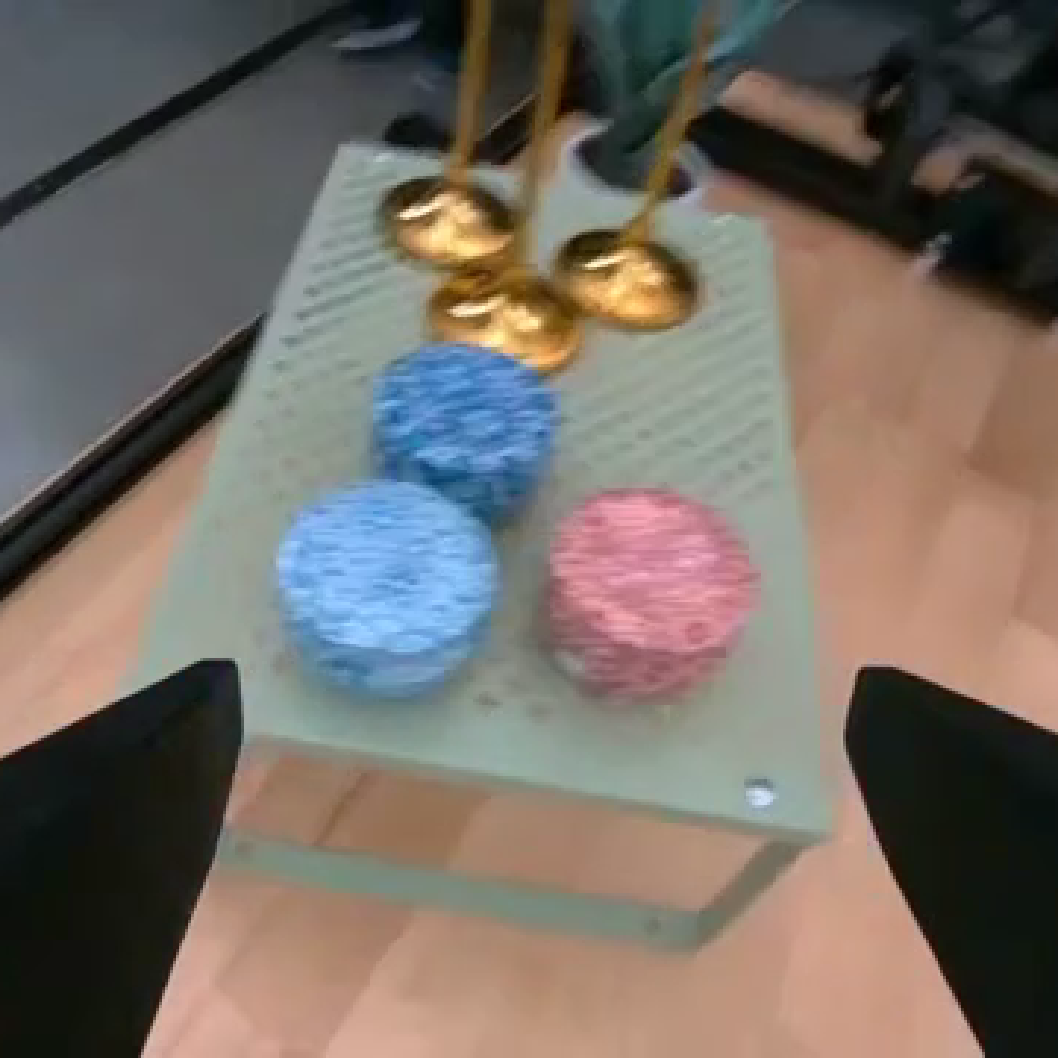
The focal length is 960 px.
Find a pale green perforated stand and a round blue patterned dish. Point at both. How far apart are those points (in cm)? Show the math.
Pale green perforated stand: at (674, 401), depth ≈ 39.7 cm
Round blue patterned dish: at (389, 556), depth ≈ 28.0 cm
Difference in the image plane ≈ 12.7 cm
Depth difference = 39.7 - 28.0 = 11.7 cm
Straight-line distance = √(difference in the image plane² + depth difference²) = √(12.7² + 11.7²) = 17.3 cm
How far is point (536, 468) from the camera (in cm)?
32.1
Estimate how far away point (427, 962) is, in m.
0.379
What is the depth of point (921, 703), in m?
0.092
